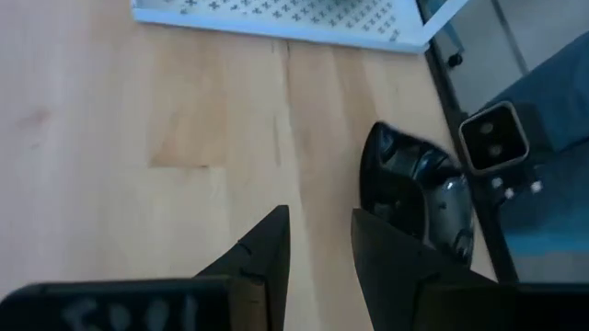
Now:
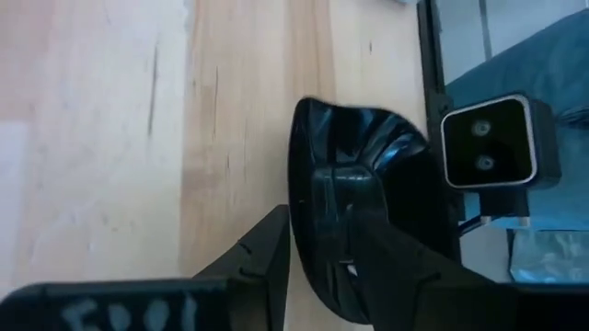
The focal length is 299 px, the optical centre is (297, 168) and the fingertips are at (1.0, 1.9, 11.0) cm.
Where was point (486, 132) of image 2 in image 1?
[491, 130]
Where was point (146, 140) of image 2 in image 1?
[277, 168]
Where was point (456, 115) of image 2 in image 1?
[468, 122]
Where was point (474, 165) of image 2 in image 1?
[488, 153]
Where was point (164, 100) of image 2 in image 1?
[283, 143]
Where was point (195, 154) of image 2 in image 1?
[305, 172]
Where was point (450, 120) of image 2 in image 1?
[465, 126]
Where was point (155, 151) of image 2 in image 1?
[284, 173]
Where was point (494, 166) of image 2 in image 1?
[502, 152]
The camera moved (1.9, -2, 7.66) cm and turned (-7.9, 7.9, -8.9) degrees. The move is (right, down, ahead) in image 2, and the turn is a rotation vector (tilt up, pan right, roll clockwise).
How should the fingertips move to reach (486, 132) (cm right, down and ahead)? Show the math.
Same point in image 1: (491, 130)
Lens distortion: small
Corrected for the turn = (491, 130) rotated by (7.9, -7.9, 8.9) degrees = (446, 118)
Shift in x = 446 - 486 = -40 px
Pixels from centre = 446 - 297 = 149 px
Depth = (focal length * move right - pixels from centre * move ahead) / shift = (299 * 1.9 - 149 * 7.66) / (-40) = (568.1 - 1141.34) / (-40) = -573.24 / (-40) = 14.3 cm
Right of the camera ~ 9.2 cm
Down from the camera ~ -1.7 cm
From the fingertips = (right, down, depth) - fingertips = (9.2, -1.7, 14.3) - (1.0, 1.9, 11.0) = (8.2, -3.6, 3.3) cm
If I closed now, would that point be between the fingertips? no
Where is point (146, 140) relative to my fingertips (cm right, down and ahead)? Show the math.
Same point in image 1: (277, 168)
Lens distortion: small
Corrected for the turn = (277, 168) rotated by (7.9, -7.9, 8.9) degrees = (238, 120)
Shift in x = 238 - 146 = 92 px
Pixels from centre = 238 - 297 = -59 px
Depth = (focal length * move right - pixels from centre * move ahead) / shift = (299 * 1.9 - (-59) * 7.66) / 92 = (568.1 - (-451.94)) / 92 = 1020.04 / 92 = 11.1 cm
Right of the camera = (x - centre x) * depth / focal length = (146 - 297) * 11.1 / 299 = -5.6 cm
Down from the camera = (y - centre y) * depth / focal length = (140 - 168) * 11.1 / 299 = -1.0 cm
From the fingertips = (right, down, depth) - fingertips = (-5.6, -1.0, 11.1) - (1.0, 1.9, 11.0) = (-6.6, -2.9, 0.1) cm
If I closed now, would that point be between the fingertips? no
